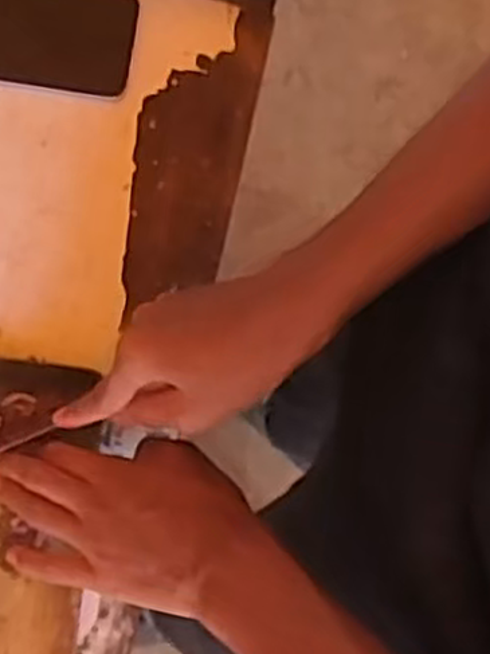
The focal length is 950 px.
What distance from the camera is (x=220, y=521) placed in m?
0.500

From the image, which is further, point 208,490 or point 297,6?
point 297,6

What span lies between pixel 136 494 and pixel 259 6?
330 mm

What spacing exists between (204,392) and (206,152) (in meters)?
0.192

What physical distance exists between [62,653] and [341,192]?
1.074 meters

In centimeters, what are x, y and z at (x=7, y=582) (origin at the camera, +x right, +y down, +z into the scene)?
(-14.2, 14.9, 57.8)

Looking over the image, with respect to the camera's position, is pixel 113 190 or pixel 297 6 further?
pixel 297 6

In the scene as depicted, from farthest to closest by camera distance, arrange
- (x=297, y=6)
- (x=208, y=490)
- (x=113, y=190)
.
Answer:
(x=297, y=6) > (x=113, y=190) > (x=208, y=490)

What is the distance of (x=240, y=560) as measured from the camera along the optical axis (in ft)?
1.556

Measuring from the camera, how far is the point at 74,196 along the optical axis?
0.612 meters

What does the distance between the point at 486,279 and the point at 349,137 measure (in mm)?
1171

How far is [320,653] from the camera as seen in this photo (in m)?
0.421

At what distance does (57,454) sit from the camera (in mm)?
553

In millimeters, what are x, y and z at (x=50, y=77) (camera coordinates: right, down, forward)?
(-129, -166, 605)

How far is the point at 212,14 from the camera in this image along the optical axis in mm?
632

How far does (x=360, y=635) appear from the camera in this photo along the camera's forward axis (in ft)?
1.375

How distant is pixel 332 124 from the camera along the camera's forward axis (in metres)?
1.498

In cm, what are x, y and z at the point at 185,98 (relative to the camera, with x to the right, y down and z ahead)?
(-4.0, -15.4, 62.6)

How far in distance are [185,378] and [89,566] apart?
0.118 metres

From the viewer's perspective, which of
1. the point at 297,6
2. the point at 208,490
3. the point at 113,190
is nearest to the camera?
the point at 208,490

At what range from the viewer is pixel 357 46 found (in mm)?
1435

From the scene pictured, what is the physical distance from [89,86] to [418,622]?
374 mm

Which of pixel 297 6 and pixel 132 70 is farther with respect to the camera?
pixel 297 6
